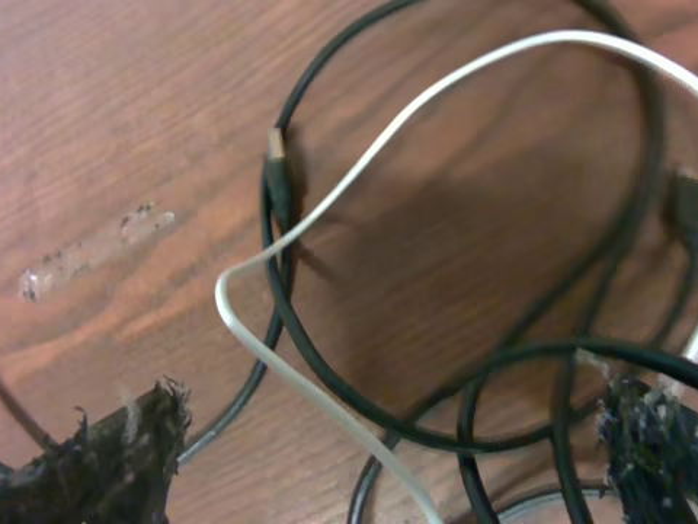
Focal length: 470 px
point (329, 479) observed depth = 7 in
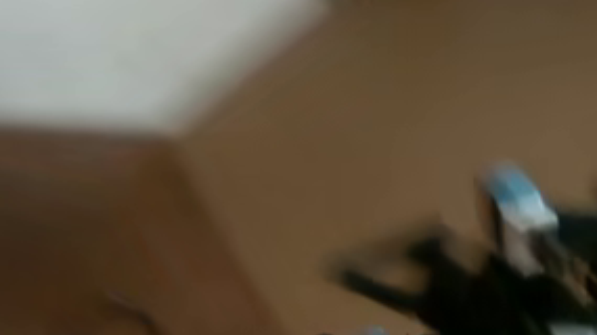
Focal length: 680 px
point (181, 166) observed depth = 45 in
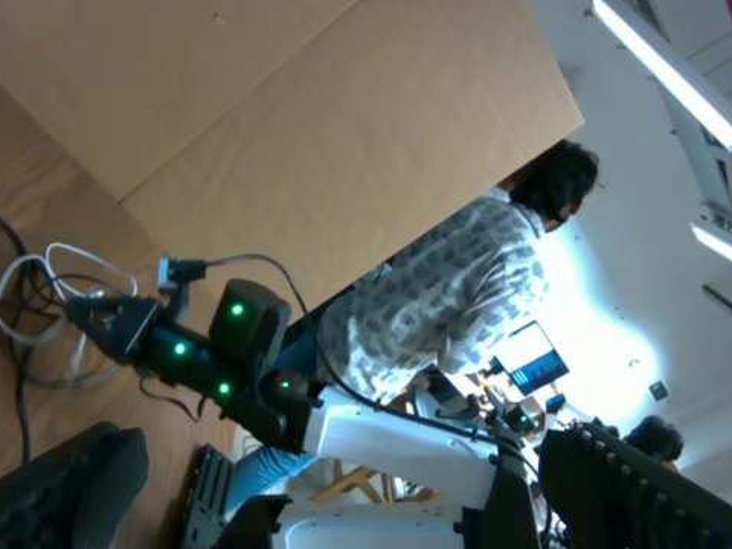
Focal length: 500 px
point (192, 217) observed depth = 37 in
